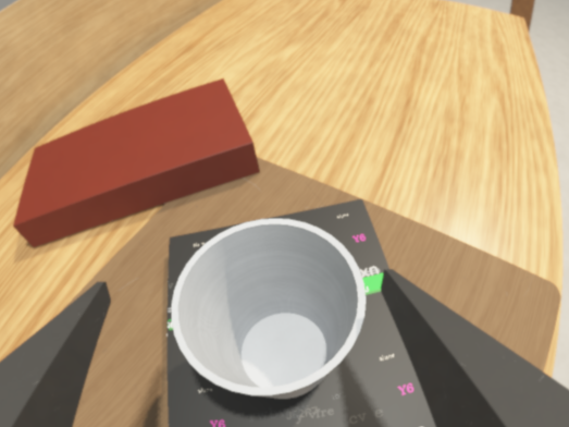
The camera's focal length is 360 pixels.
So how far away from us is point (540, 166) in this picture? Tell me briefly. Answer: The distance from the camera to point (540, 166) is 31.6 centimetres.
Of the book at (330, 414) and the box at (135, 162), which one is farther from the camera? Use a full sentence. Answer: When the box at (135, 162) and the book at (330, 414) are compared by camera distance, the farther is the box.
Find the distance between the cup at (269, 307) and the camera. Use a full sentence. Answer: Measured from the camera, the cup at (269, 307) is 22.3 centimetres away.
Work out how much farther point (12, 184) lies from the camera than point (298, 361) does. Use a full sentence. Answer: Point (12, 184) is farther from the camera than point (298, 361) by 18.6 centimetres.
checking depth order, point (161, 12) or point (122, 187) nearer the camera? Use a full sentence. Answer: The nearer to the camera, of point (161, 12) and point (122, 187), is point (122, 187).
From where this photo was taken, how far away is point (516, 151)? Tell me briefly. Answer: The photo places point (516, 151) at a depth of 33.1 centimetres.
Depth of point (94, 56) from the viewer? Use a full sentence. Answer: Relative to the camera, point (94, 56) sits at a depth of 52.2 centimetres.
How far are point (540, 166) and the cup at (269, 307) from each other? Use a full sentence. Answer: As the crow flies, point (540, 166) to the cup at (269, 307) is 31.4 centimetres.
